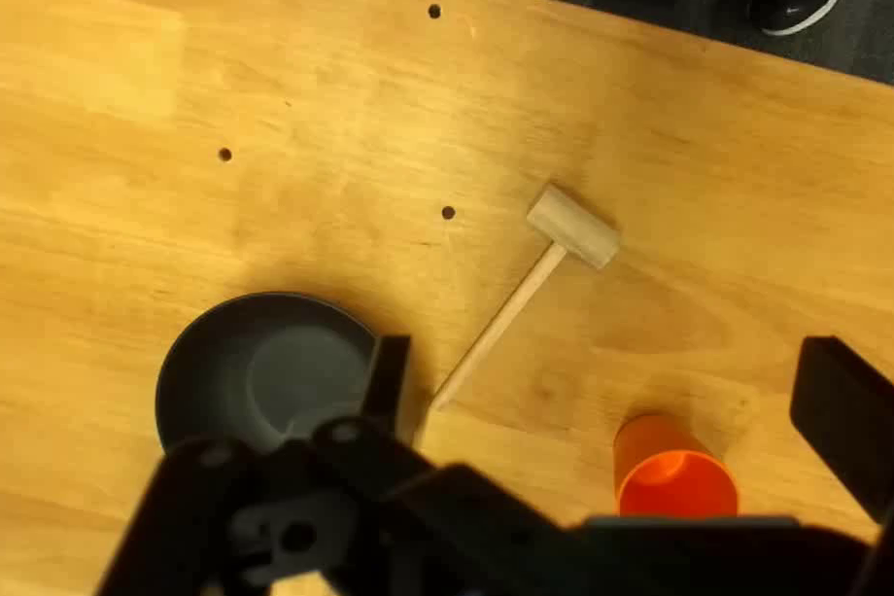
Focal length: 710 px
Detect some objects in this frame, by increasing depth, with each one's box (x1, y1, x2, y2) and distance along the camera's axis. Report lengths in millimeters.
wooden mallet: [430, 185, 620, 409], 467 mm
black bowl: [155, 293, 376, 452], 523 mm
orange cup: [613, 414, 738, 519], 525 mm

